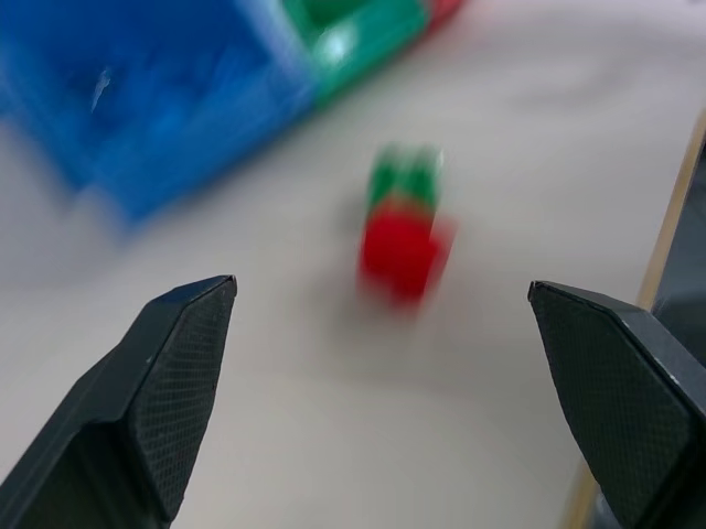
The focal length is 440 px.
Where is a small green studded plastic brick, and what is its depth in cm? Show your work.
Pixel: (405, 173)
Opposite edges: (371, 179), (437, 180)
Apparent span = √((437 − 371)² + (180 − 179)²) = 66 px
Actual span ≈ 3.5 cm
Depth = focal length × actual span / apparent span = 440 × 3.5 / 66 = 23.3 cm
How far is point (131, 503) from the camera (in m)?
0.06
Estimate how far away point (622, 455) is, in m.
0.07
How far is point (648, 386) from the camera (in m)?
0.06
